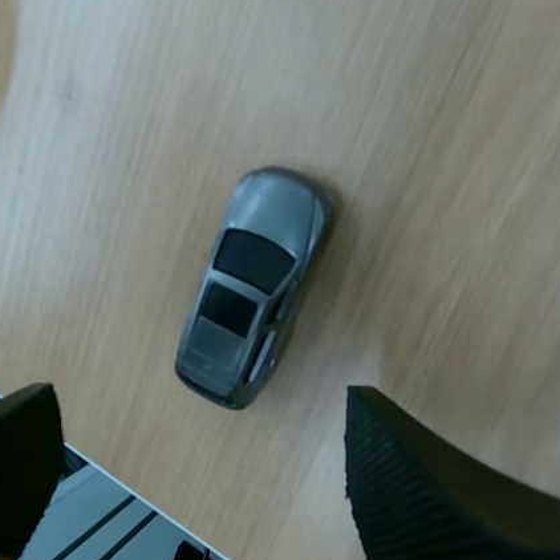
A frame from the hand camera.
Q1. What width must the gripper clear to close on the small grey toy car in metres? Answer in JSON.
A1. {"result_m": 0.025}

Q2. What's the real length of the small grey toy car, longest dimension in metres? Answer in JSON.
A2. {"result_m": 0.066}

